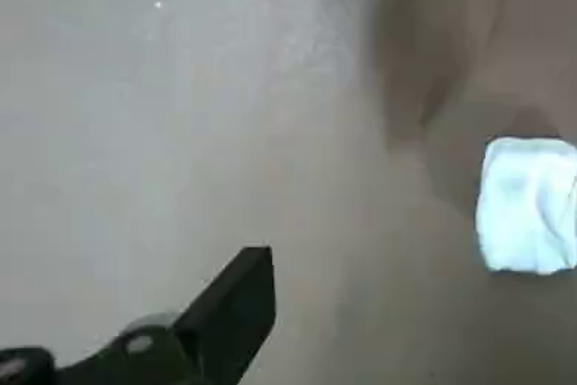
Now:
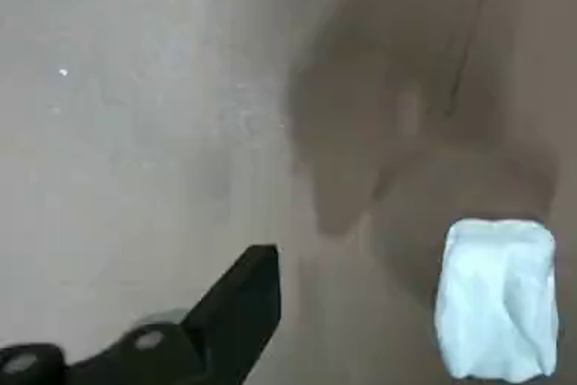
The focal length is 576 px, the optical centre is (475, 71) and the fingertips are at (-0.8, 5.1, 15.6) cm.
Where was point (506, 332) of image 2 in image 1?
[538, 231]
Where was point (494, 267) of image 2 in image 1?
[529, 174]
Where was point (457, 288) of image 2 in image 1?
[496, 193]
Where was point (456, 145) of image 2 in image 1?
[496, 70]
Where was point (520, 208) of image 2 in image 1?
[549, 126]
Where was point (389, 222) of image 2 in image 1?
[438, 139]
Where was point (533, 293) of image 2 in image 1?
[561, 199]
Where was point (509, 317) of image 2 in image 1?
[541, 218]
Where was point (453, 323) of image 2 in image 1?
[492, 222]
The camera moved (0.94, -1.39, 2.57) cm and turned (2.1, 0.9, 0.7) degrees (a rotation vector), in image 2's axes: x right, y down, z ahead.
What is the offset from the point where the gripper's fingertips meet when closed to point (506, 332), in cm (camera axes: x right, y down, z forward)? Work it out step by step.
Same point in image 1: (538, 231)
Lens distortion: small
Without the rotation = (538, 231) rotated by (-2.1, -0.9, -0.7) degrees = (532, 253)
Disparity in y = 253 - 332 = -79 px
Pixels from centre = 253 - 71 = 182 px
Depth = (focal length * move down - pixels from centre * move ahead) / disparity = (576 * (-1.39) - 182 * 2.57) / (-79) = (-800.64 - 467.74) / (-79) = -1268.38 / (-79) = 16.1 cm
Right of the camera = (x - centre x) * depth / focal length = (506 - 475) * 16.1 / 576 = 0.9 cm
Down from the camera = (y - centre y) * depth / focal length = (332 - 71) * 16.1 / 576 = 7.3 cm
Offset = (right, down, depth) - fingertips = (0.9, 7.3, 16.1) - (-0.8, 5.1, 15.6) = (1.7, 2.2, 0.5) cm
Between the fingers? no
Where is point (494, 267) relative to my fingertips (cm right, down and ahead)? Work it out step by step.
Same point in image 1: (529, 174)
Lens distortion: small
Without the rotation = (529, 174) rotated by (-2.1, -0.9, -0.7) degrees = (522, 195)
Disparity in y = 195 - 267 = -72 px
Pixels from centre = 195 - 71 = 124 px
Depth = (focal length * move down - pixels from centre * move ahead) / disparity = (576 * (-1.39) - 124 * 2.57) / (-72) = (-800.64 - 318.68) / (-72) = -1119.32 / (-72) = 15.5 cm
Right of the camera = (x - centre x) * depth / focal length = (494 - 475) * 15.5 / 576 = 0.5 cm
Down from the camera = (y - centre y) * depth / focal length = (267 - 71) * 15.5 / 576 = 5.3 cm
Offset = (right, down, depth) - fingertips = (0.5, 5.3, 15.5) - (-0.8, 5.1, 15.6) = (1.3, 0.2, -0.1) cm
Between the fingers? yes
